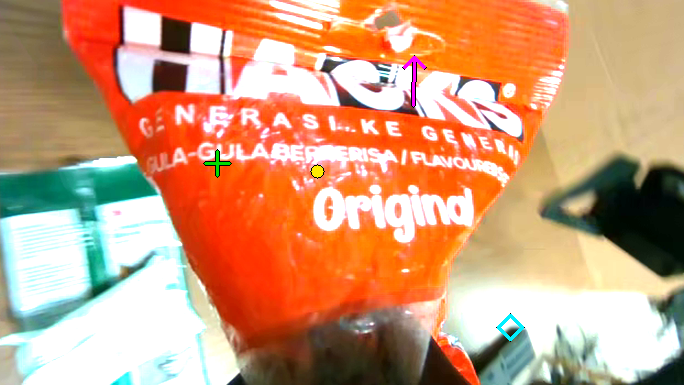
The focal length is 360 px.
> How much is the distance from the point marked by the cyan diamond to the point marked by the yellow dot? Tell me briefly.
I get 0.723 metres.
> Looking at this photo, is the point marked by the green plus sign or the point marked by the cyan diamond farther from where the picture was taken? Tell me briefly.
The point marked by the cyan diamond is further.
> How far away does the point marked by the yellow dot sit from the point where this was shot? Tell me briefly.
Estimated at 0.073 metres.
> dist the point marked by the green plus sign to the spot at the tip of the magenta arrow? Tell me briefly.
Approximately 0.059 metres.
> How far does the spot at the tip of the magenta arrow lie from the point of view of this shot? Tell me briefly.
It's 0.096 metres away.
